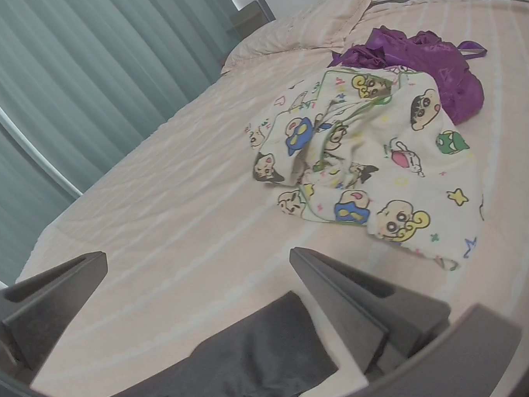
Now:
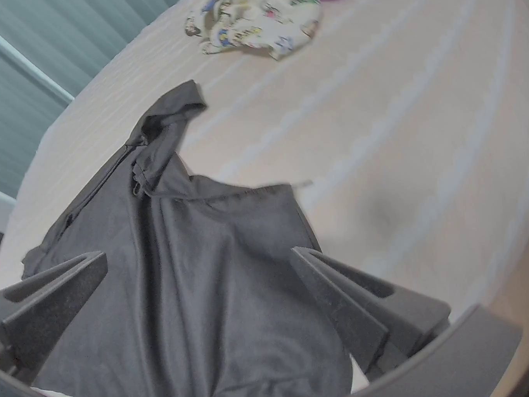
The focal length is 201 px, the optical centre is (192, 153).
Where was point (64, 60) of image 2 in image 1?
[73, 150]
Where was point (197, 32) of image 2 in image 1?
[276, 179]
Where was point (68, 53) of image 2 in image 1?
[77, 143]
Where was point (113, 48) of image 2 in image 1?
[127, 142]
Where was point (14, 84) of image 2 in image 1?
[17, 167]
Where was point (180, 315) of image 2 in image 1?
out of view
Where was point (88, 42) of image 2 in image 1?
[100, 133]
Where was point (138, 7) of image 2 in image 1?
[156, 99]
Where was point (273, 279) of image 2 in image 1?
out of view
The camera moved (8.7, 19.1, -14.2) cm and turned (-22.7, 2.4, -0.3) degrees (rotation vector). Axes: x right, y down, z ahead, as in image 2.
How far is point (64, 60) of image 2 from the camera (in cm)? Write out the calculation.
Same point in image 1: (73, 150)
Lens distortion: too large to triangulate
Estimated depth ≈ 129.4 cm
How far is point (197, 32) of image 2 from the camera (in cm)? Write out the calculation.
Same point in image 1: (276, 179)
Lens distortion: too large to triangulate
Estimated depth ≈ 38.5 cm
